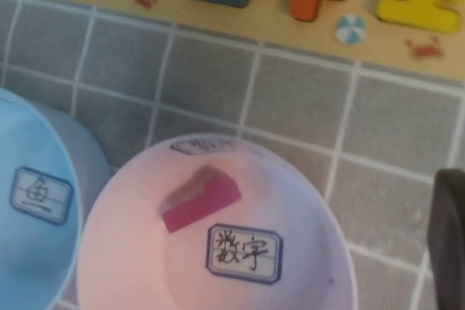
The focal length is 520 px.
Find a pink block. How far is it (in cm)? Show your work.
Position in the image: (200, 197)
Endpoints: (160, 213), (231, 178)
Apparent size = √((231 − 160)² + (213 − 178)²) = 79 px
Real size ≈ 4.1 cm
Distance = focal length × real size / apparent size = 520 × 4.1 / 79 = 27.0 cm
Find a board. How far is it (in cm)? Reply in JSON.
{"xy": [257, 33], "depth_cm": 25.5}
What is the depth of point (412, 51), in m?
0.23
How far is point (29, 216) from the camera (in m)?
0.29
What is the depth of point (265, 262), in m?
0.25
